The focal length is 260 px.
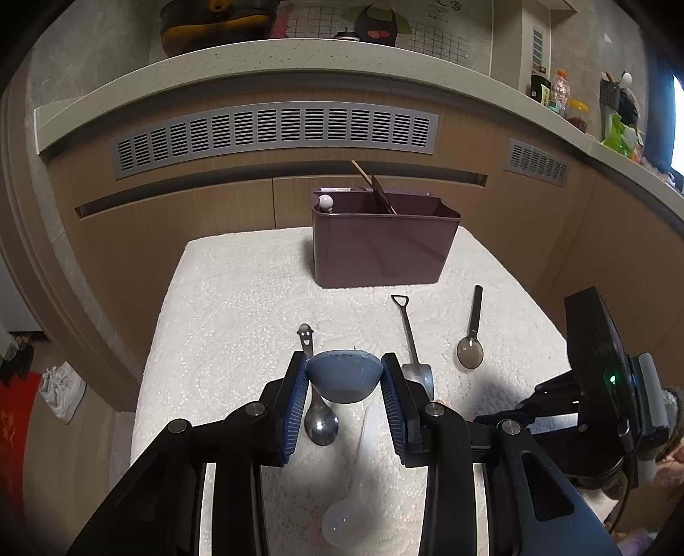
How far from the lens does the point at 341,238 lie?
0.291m

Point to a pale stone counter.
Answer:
(257,64)

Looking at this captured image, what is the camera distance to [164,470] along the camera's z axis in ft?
0.157

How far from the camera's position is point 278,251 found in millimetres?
398

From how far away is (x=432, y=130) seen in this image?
392 millimetres

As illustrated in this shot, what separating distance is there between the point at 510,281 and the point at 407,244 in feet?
0.725

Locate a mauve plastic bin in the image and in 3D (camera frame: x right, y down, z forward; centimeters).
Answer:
(381, 244), at (4.5, -5.3, 30.4)

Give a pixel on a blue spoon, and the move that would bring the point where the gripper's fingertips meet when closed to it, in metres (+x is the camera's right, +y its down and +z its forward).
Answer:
[344, 379], offset (0.001, 0.002, -0.028)

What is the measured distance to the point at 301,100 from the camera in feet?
1.071

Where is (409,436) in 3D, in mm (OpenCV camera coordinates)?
(20, 43, 67)

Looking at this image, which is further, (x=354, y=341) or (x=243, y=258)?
(x=243, y=258)

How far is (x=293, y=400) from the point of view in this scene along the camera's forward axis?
0.087 m

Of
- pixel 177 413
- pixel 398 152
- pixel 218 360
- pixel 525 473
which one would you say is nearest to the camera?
pixel 525 473

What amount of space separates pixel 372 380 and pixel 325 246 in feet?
0.700

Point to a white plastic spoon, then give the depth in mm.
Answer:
[355, 492], 158 mm

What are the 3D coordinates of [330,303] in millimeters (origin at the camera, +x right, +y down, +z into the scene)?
(-15, 17, 318)

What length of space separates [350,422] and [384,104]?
447 millimetres

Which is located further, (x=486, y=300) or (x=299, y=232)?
(x=299, y=232)

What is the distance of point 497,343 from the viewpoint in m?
0.280

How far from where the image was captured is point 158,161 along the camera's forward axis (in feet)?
1.060

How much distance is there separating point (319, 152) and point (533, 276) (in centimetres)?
79.7
